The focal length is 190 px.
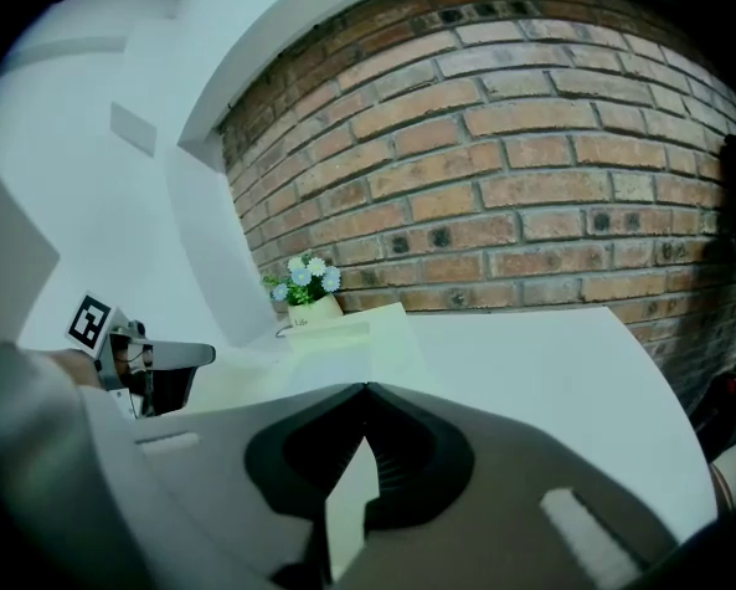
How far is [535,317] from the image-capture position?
0.263 m

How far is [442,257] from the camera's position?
1.050 feet

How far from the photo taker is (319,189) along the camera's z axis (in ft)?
1.202

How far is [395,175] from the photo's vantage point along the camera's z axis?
11.54 inches

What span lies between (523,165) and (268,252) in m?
0.629

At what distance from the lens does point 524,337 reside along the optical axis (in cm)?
23.5

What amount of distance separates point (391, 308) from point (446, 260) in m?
0.132

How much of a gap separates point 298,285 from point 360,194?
0.209 m

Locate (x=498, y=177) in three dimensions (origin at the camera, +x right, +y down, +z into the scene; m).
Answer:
(0.200, -0.180, 0.224)

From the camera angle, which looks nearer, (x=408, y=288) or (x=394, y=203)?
(x=394, y=203)

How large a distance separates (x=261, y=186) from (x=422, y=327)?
0.542 m

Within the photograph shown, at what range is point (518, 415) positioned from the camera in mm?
143

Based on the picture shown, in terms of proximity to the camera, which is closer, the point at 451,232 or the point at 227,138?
the point at 451,232

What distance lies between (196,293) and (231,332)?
0.160m

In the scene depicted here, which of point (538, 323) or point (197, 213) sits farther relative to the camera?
point (197, 213)

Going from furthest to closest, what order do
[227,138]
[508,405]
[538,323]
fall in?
[227,138], [538,323], [508,405]

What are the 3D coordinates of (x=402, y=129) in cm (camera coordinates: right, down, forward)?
(5.9, -27.8, 25.2)

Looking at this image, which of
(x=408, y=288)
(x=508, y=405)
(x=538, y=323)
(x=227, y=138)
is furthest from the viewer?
(x=227, y=138)

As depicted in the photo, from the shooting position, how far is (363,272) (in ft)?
1.337

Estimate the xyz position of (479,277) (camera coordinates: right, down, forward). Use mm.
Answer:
(198, -30, 304)

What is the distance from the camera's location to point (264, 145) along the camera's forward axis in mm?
372

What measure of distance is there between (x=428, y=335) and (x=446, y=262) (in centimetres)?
13.5

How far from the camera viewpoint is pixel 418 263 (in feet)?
1.133
